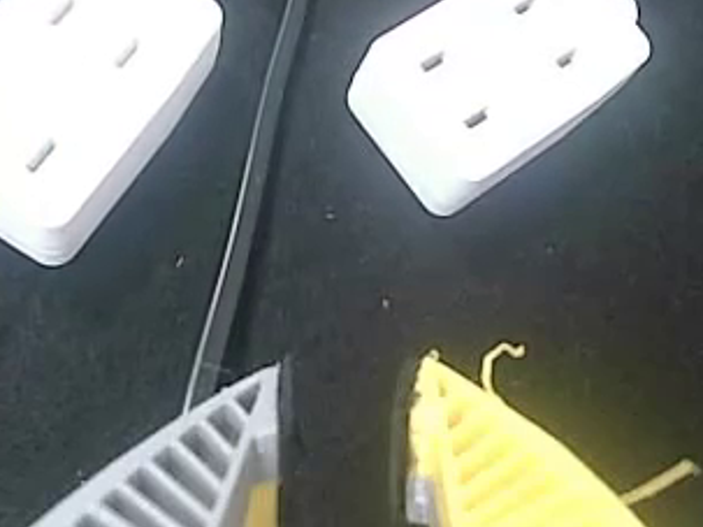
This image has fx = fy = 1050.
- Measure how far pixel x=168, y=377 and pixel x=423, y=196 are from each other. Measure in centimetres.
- 5.2 centimetres.
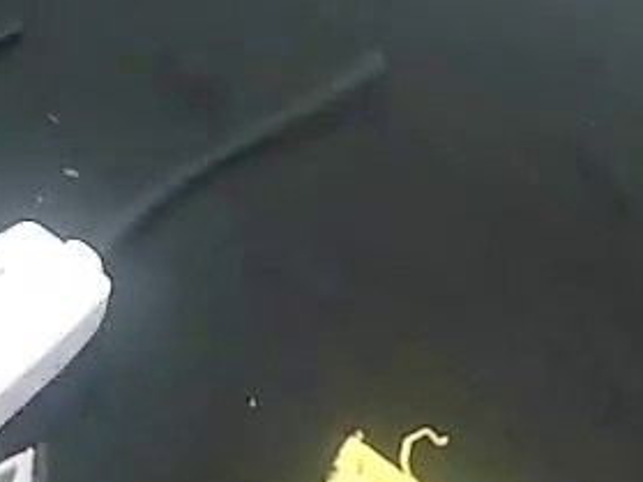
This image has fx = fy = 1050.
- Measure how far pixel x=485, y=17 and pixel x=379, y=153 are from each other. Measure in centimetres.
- 9.1 centimetres.
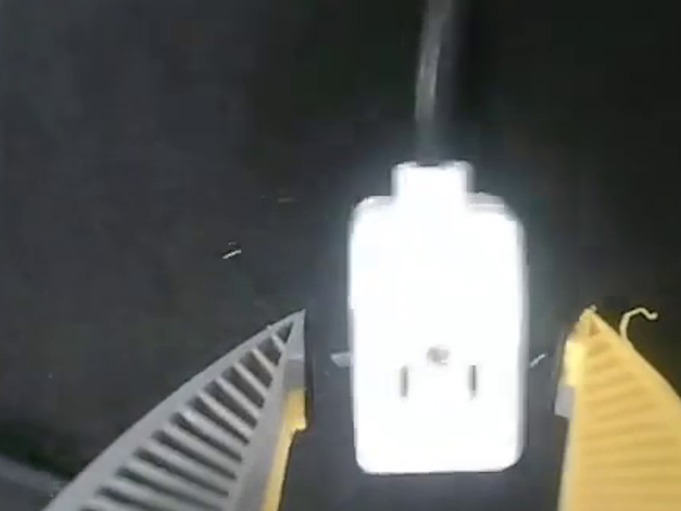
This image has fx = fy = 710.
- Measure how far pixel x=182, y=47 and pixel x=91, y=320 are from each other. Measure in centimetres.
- 5.8 centimetres.
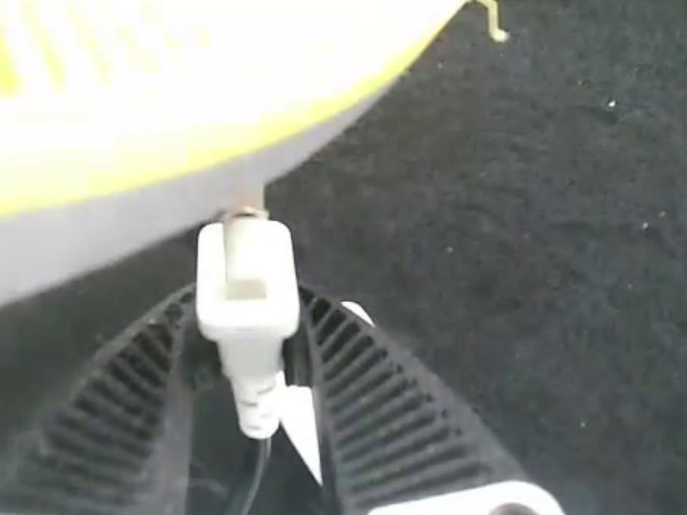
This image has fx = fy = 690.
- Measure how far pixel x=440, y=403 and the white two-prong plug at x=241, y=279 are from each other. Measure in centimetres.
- 3.4 centimetres.
